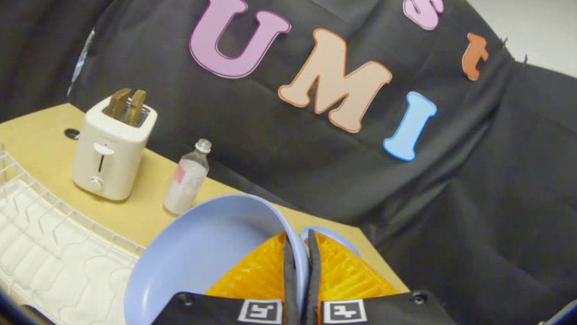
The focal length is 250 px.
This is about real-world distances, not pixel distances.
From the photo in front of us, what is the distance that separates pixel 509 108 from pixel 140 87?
163.3 cm

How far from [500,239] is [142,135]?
1262 millimetres

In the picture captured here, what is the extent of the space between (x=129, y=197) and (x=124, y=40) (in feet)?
1.96

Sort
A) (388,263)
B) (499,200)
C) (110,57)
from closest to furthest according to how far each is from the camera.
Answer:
1. (110,57)
2. (499,200)
3. (388,263)

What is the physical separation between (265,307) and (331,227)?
0.76 m

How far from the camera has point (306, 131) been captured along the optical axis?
82.8 cm

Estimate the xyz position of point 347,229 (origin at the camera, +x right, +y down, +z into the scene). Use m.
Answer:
(0.204, 0.274, 0.835)

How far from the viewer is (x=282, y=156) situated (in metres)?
0.85

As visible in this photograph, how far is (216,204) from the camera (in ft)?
0.72

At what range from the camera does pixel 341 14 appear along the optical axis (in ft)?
2.31

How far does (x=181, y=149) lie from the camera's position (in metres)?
0.78

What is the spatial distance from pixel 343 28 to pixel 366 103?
31.7 centimetres

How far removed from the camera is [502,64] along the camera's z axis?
2.920 feet

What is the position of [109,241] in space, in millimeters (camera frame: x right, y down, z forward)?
(-277, 150, 292)

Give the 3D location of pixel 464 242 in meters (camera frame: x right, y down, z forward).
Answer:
(0.753, 0.438, 0.840)

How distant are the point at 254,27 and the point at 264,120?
35.5 cm

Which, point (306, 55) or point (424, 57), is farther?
point (424, 57)

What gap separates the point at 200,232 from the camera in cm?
22.5

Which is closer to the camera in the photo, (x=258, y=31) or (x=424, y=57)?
(x=258, y=31)

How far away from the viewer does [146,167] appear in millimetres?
560

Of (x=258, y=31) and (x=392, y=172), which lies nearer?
(x=258, y=31)

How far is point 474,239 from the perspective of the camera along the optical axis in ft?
2.67

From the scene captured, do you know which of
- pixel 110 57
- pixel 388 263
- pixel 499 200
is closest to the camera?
pixel 110 57
